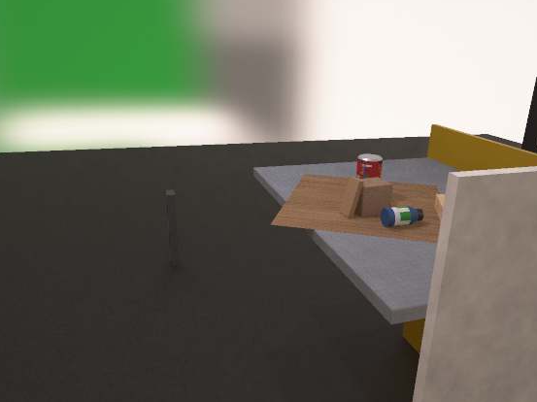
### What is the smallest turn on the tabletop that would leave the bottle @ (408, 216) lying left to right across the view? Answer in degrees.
14

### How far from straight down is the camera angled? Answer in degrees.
71

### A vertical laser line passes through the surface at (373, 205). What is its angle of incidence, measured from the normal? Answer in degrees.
90

